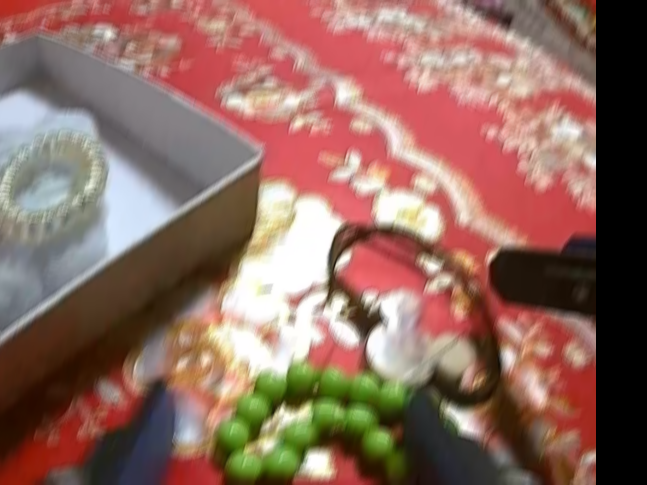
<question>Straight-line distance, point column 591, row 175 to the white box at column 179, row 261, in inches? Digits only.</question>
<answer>9.9</answer>
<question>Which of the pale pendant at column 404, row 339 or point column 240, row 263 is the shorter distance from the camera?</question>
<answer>pale pendant at column 404, row 339</answer>
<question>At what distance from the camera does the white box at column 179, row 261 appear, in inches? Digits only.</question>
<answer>5.7</answer>
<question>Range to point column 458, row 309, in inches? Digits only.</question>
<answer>6.3</answer>
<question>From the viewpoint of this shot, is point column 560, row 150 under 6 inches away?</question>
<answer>No.</answer>
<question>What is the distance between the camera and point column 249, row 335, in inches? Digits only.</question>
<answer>5.6</answer>
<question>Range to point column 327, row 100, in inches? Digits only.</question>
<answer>10.0</answer>
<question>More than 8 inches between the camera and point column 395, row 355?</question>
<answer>No.</answer>
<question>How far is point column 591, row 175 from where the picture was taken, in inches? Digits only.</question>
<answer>9.6</answer>
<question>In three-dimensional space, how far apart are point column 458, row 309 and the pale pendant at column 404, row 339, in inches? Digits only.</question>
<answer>1.2</answer>
